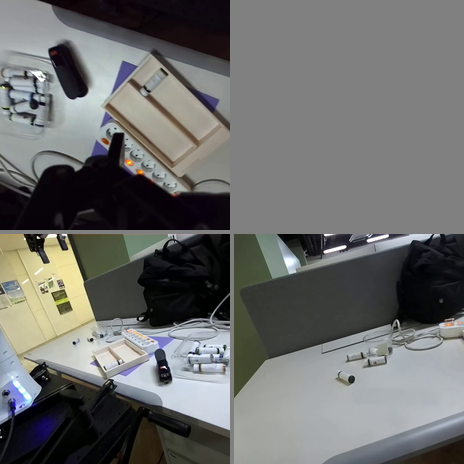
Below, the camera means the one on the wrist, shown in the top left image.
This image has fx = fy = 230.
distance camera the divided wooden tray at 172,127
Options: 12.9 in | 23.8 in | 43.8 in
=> 23.8 in
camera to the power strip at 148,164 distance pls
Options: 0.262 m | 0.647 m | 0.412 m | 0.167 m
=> 0.647 m
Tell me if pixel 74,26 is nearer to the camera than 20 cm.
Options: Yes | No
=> No
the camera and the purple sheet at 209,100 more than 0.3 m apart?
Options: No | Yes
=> Yes
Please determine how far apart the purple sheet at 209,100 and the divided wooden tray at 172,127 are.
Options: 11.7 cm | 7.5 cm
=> 11.7 cm
